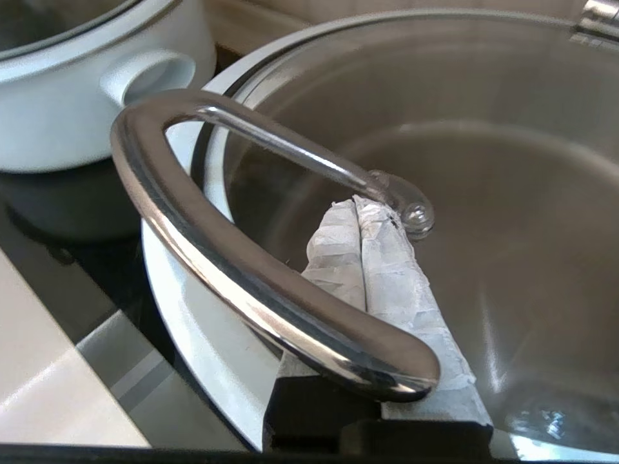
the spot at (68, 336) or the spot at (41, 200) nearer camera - the spot at (68, 336)
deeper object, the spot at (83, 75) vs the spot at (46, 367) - the spot at (83, 75)
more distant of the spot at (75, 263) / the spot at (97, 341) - the spot at (75, 263)
